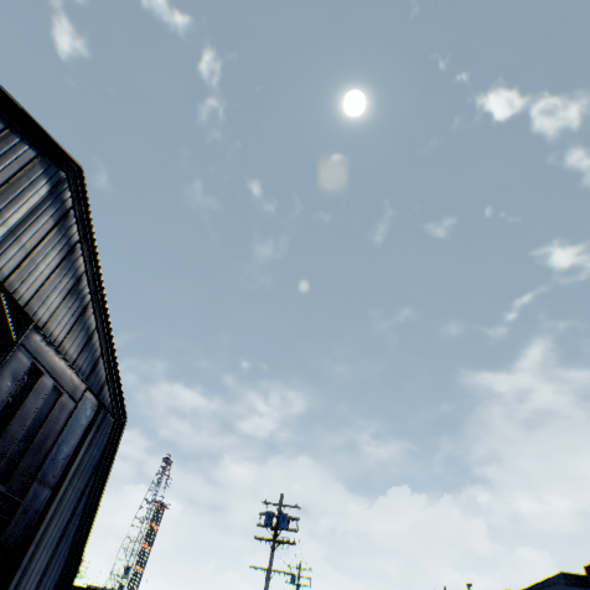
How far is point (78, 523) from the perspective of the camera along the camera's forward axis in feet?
59.5

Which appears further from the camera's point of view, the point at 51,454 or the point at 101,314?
the point at 101,314

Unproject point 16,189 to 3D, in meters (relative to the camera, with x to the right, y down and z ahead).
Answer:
(-10.28, -3.75, 14.98)

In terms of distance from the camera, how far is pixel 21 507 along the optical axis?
14876 millimetres

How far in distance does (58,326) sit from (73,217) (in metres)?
4.88

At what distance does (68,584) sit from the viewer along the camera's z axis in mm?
17207

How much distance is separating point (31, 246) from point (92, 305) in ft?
14.1

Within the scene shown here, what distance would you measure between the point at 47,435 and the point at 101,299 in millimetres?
6731

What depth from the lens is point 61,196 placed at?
17.2 m

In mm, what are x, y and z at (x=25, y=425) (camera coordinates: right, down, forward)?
(-10597, 5231, 14947)

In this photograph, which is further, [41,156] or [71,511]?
[71,511]

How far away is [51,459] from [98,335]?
601 cm

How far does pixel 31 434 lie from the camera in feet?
50.6

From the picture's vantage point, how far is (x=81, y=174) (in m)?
18.0

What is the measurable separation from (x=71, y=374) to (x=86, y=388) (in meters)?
1.32

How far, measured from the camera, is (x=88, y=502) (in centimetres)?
1870

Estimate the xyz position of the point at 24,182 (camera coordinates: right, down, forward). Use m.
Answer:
(-10.21, -4.06, 15.31)

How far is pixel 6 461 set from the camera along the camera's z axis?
14258 millimetres

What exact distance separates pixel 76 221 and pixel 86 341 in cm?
554

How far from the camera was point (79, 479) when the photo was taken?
18257 mm

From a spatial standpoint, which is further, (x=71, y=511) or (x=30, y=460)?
(x=71, y=511)
